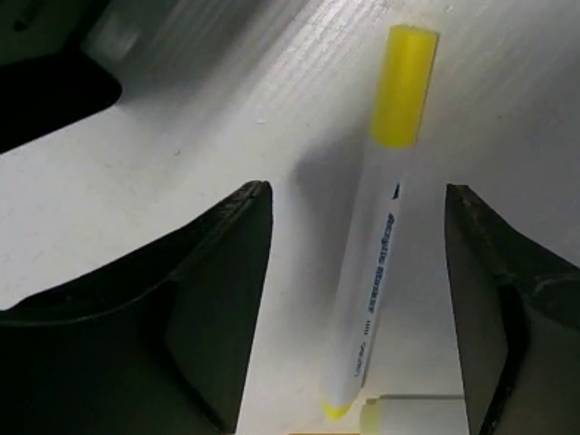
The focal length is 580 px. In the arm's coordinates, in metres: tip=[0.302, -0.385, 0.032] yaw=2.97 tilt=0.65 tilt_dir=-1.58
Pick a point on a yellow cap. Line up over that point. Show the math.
Yellow cap: at (404, 88)
Spot straight below the gripper: (365, 176)
Error right in the image ≈ 0.011 m
Error up in the image ≈ 0.027 m
Image right, in the arm's axes = (cos(yaw), sin(yaw)) = (cos(2.97), sin(2.97)) = (-0.985, 0.171)
Image up, in the arm's axes = (-sin(yaw), cos(yaw)) = (-0.171, -0.985)
Move = error right × image right + error up × image up = 0.011 × (-0.985, 0.171) + 0.027 × (-0.171, -0.985) = (-0.015, -0.025) m
Target = tip + move = (0.302, -0.385) + (-0.015, -0.025) = (0.287, -0.410) m
Distance to move = √((-0.015)² + (-0.025)²) = 0.029 m
Lined up already (within 0.02 m)? 0.029 ≥ 0.02, so no
